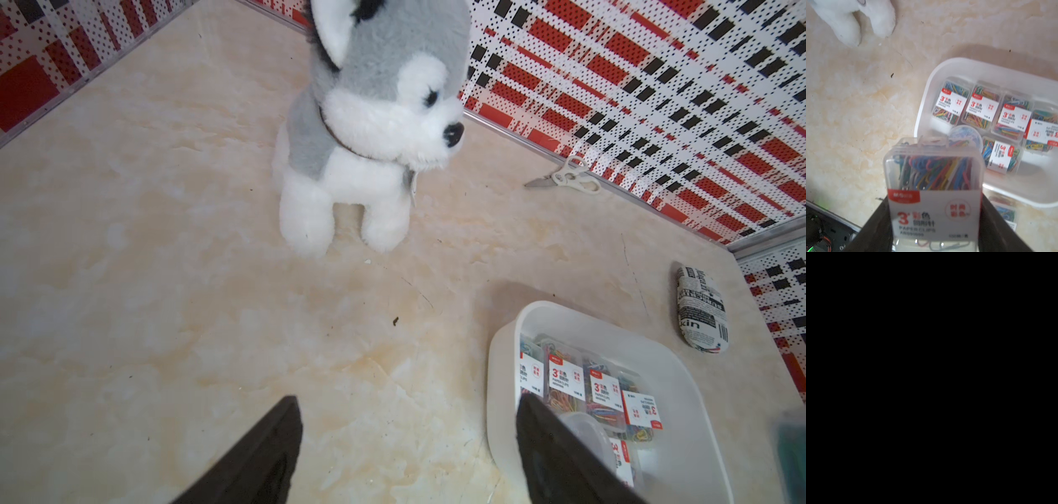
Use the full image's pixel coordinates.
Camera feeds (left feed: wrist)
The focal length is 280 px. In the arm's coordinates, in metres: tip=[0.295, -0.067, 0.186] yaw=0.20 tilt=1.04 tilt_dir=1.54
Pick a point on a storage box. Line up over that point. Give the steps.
Storage box: pixel (681, 384)
Where the gripper would land: (332, 419)
Offset right in the image ≈ 0.381 m
Offset up in the image ≈ 0.034 m
Image right, in the arm's axes = (cos(yaw), sin(yaw)) = (cos(0.20), sin(0.20)) = (0.980, 0.199)
Image up, in the arm's axes = (-sin(yaw), cos(yaw)) = (-0.199, 0.980)
Move = offset right * image right + offset up * image up = 0.381 * (0.980, 0.199) + 0.034 * (-0.199, 0.980) = (0.367, 0.109) m
Target = tip + move = (0.295, -0.067) + (0.367, 0.109) = (0.662, 0.042) m
Distance to move = sqrt(0.367^2 + 0.109^2) = 0.383 m
Lined up before the move (within 0.02 m)? 0.383 >= 0.02, so no
